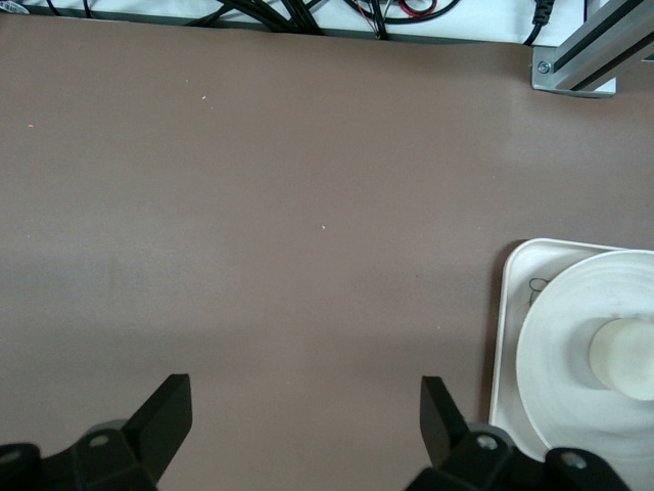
Tool tip moves 0.4m along its heading. Still short of the tray seen at (507, 307) afterwards? Answer: no
gripper has to go left to reach the tray seen at (507, 307)? Answer: no
